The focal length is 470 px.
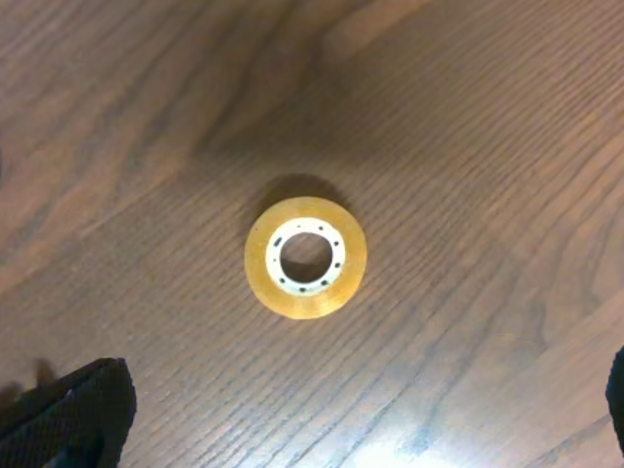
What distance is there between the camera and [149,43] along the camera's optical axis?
236 mm

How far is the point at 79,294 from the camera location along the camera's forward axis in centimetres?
22.9

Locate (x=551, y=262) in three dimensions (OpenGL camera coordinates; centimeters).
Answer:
(12.2, -1.5, -22.6)

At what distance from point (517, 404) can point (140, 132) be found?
22.9cm

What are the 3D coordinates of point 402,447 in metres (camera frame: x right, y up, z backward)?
(0.044, -0.103, -0.223)

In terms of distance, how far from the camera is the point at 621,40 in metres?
0.233

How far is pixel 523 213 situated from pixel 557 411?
100 mm

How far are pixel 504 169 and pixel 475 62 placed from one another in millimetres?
58

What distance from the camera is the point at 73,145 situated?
23.3 cm

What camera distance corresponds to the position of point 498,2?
23.5 cm

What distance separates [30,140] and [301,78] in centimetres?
13.4

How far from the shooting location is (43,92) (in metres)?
0.235

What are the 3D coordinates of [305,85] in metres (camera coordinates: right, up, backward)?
(-0.003, 0.075, -0.234)

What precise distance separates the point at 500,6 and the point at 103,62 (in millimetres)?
205

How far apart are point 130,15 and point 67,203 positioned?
9.9cm

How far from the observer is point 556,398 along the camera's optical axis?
0.223 m

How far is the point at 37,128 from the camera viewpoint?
0.768 feet

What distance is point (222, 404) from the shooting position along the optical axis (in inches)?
8.86
